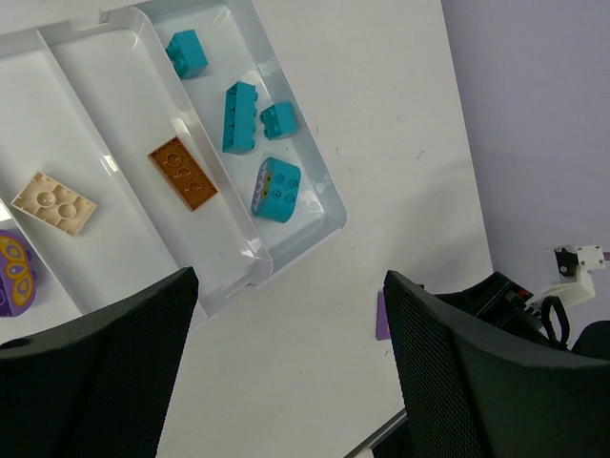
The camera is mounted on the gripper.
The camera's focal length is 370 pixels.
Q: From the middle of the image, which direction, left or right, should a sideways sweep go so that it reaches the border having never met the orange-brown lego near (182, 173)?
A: Right
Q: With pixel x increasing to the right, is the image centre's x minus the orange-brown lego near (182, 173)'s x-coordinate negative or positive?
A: Positive
